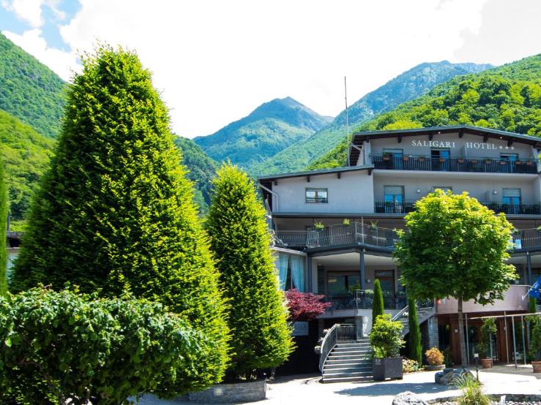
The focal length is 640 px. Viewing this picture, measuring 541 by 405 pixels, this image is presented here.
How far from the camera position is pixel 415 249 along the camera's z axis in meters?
23.2

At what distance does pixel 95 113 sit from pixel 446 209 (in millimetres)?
14196

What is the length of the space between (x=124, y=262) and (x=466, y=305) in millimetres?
23069

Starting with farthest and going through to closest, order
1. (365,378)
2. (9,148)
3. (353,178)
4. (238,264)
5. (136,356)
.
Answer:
(9,148)
(353,178)
(365,378)
(238,264)
(136,356)

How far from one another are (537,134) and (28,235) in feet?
186

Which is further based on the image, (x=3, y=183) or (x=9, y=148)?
(x=9, y=148)

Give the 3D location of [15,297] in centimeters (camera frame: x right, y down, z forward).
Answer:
(-369, 137, 921)

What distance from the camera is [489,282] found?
72.7 feet

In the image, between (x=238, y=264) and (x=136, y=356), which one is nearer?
(x=136, y=356)

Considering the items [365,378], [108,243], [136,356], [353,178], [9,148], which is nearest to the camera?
[136,356]

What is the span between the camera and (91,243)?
11721 millimetres

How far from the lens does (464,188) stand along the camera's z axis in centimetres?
4372

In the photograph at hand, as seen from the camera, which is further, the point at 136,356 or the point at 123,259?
the point at 123,259

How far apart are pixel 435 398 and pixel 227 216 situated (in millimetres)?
7845

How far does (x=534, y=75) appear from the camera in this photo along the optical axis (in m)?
78.2

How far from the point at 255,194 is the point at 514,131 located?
4724 cm

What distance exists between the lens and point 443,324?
3377 cm

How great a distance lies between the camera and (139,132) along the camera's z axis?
41.2 ft

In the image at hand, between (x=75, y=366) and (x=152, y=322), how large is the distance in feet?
4.34

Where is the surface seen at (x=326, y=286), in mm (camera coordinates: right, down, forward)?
(3317, 5004, 38413)

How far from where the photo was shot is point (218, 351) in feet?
44.9

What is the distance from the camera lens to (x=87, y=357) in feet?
29.9

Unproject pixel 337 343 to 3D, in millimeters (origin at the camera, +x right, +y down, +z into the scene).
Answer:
(2959, 6230, 28311)
